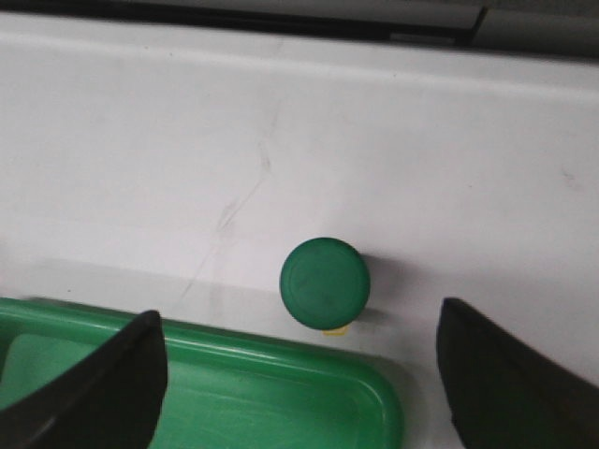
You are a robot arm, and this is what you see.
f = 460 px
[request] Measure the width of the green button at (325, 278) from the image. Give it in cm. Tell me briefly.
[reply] About 3.8 cm across.
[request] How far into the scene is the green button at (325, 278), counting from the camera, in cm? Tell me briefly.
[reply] Estimated at 19.6 cm.
